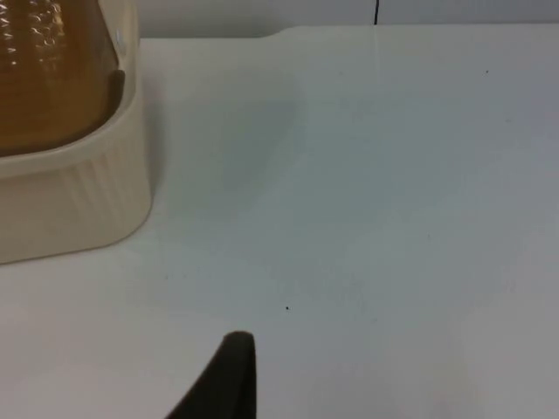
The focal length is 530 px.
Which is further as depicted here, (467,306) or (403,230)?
(403,230)

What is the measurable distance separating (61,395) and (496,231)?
388 mm

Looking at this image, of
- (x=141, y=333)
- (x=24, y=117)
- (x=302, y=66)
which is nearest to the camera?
(x=24, y=117)

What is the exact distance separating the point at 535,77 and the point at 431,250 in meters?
0.311

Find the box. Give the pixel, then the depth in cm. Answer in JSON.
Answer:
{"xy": [71, 201], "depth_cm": 42.5}

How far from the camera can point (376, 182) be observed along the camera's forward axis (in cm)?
53.5

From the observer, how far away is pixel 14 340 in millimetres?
428

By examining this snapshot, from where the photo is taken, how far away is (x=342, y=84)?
0.646m

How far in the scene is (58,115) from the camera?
38.3 cm

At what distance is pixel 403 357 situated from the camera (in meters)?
0.408

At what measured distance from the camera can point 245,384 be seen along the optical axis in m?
0.091

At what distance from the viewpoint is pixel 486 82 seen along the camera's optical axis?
638 millimetres

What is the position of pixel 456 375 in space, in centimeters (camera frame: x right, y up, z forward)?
(13.1, -11.2, 39.7)

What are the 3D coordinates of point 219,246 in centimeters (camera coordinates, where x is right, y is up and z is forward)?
(-5.4, -2.0, 48.5)

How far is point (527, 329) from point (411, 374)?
0.103 m

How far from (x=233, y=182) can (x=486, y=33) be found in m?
0.419

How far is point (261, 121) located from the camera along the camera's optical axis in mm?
604

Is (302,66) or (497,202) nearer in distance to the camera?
(497,202)
